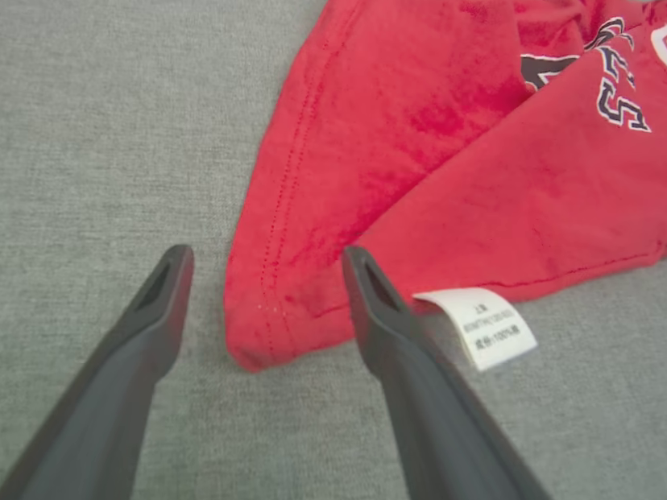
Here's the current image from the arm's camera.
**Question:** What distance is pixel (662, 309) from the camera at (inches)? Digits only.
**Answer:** 7.9

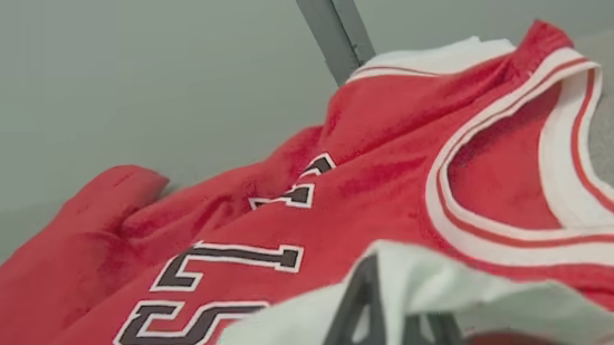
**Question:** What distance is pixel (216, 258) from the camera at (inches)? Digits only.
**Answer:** 10.2

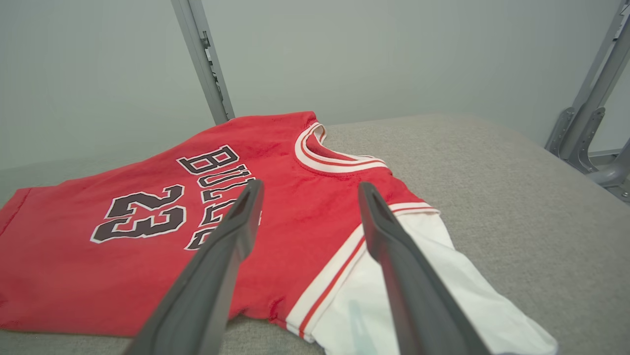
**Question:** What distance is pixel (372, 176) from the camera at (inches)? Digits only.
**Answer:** 9.7

